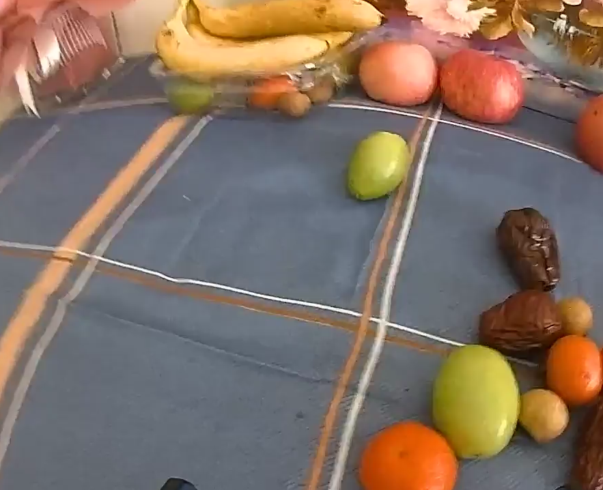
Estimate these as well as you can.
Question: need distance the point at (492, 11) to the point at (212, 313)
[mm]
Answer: approximately 378 mm

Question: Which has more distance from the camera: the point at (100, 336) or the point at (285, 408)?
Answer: the point at (100, 336)

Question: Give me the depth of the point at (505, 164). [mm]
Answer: approximately 305 mm

